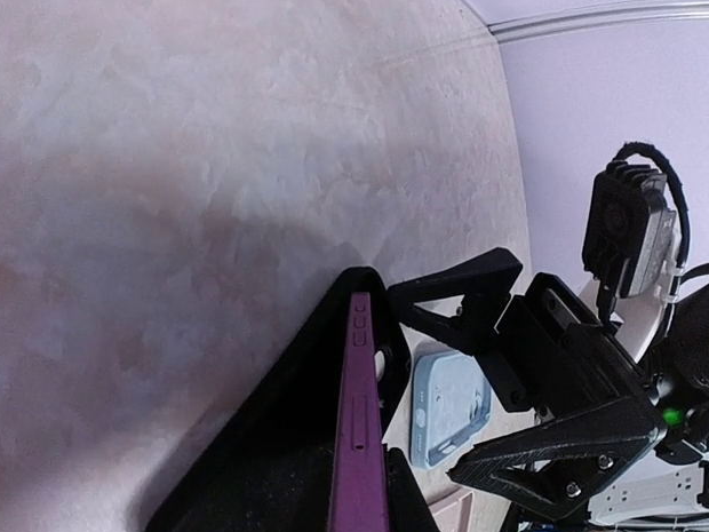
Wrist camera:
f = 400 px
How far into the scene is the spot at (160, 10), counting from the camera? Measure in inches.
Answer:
approx. 4.1 in
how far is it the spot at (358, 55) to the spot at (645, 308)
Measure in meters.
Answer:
approx. 0.199 m
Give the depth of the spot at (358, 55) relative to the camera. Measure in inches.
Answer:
approx. 8.1 in
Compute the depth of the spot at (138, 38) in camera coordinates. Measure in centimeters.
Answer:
approx. 10.0 cm
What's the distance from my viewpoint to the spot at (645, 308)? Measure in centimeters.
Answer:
approx. 15.6 cm
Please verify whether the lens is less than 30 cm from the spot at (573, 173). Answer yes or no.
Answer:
no
